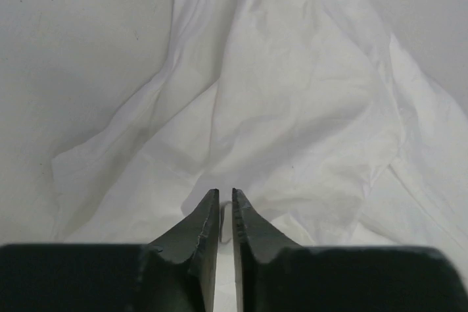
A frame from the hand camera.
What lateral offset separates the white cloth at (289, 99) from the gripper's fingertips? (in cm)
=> Right 5.0cm.
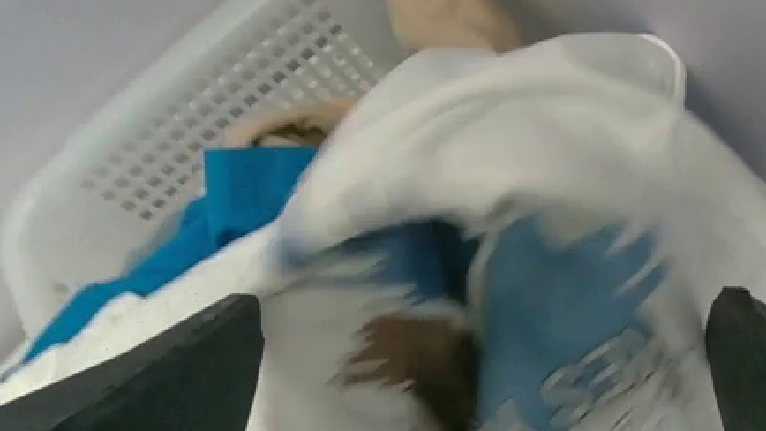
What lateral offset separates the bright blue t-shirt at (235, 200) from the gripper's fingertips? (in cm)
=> Left 9.7cm.
